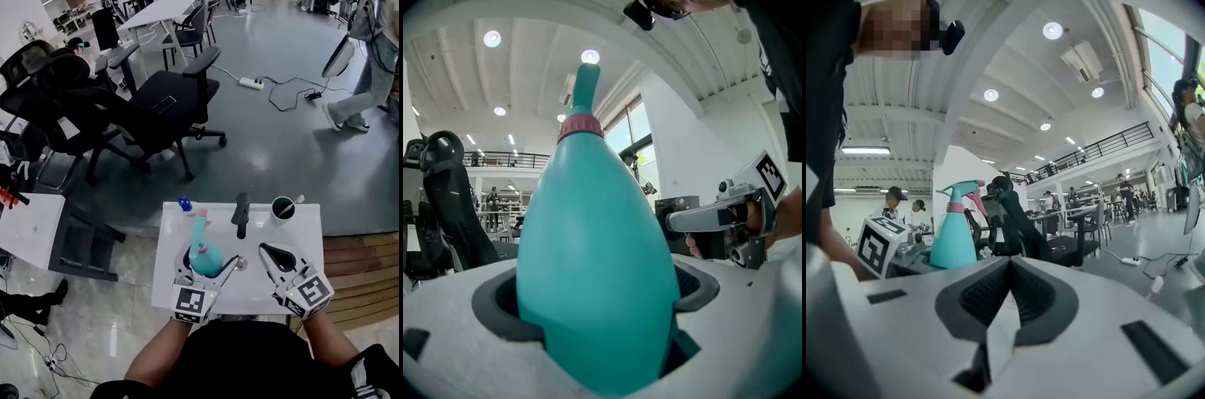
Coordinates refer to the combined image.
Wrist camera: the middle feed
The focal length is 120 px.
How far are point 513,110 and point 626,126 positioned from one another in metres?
5.54

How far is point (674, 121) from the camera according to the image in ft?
6.75

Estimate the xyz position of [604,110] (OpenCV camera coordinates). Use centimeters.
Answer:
(8.6, -370.7, 423.6)

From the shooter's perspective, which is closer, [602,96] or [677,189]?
[677,189]

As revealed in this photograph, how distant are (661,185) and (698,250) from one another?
2.68 meters

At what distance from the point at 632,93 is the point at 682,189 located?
3.59 meters

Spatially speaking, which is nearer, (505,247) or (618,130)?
(505,247)

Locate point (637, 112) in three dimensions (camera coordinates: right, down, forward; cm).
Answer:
(118.2, -296.2, 338.2)

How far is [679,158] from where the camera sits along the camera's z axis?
211.7 cm

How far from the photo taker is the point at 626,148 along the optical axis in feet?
12.38

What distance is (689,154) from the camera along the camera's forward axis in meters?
1.92

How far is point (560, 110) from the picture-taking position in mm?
4656

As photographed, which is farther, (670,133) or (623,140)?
(623,140)

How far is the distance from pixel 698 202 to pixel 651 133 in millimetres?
2054

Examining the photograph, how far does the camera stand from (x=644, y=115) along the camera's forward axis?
3.11m

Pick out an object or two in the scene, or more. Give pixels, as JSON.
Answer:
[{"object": "spray bottle", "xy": [595, 234]}]

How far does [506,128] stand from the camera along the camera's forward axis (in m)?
4.40

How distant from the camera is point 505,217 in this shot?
138.8 cm
